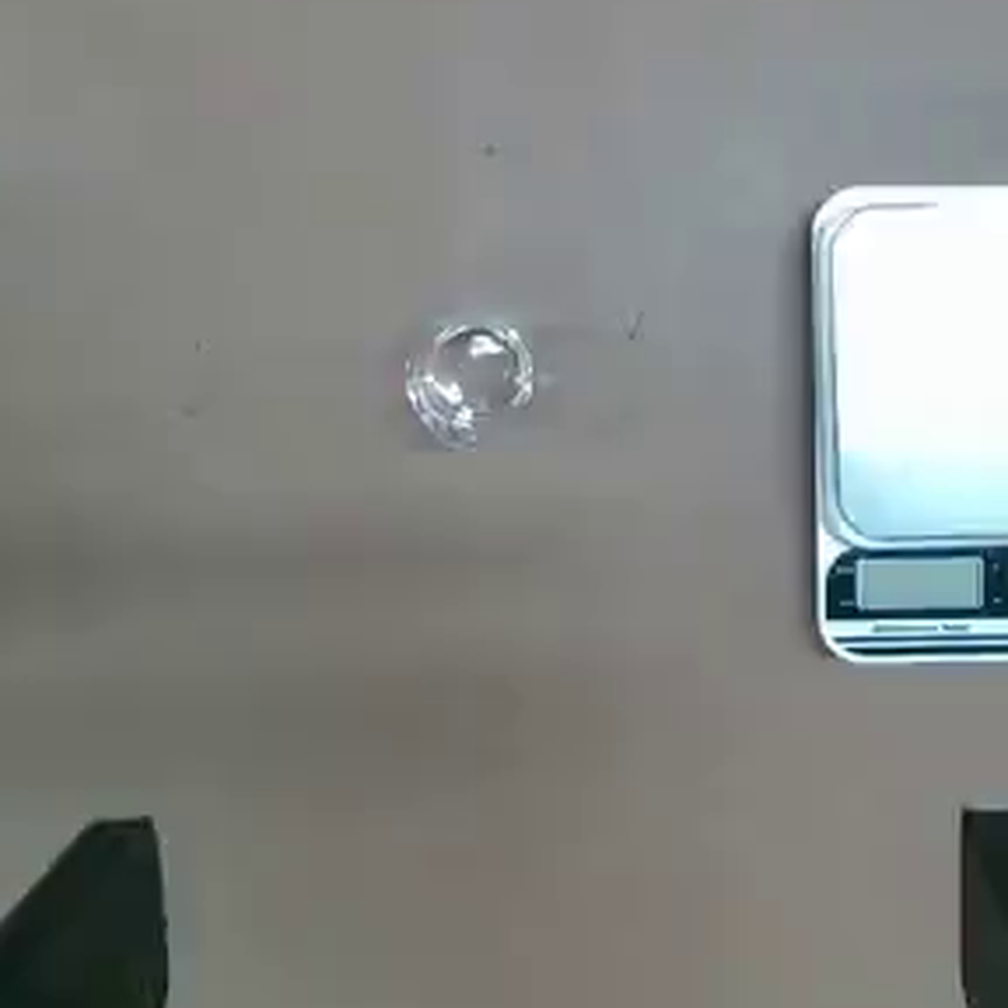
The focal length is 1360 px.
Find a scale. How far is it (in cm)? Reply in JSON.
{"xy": [988, 488], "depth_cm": 56.9}
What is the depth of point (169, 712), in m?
0.593
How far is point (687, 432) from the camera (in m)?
0.595
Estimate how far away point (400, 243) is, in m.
0.592
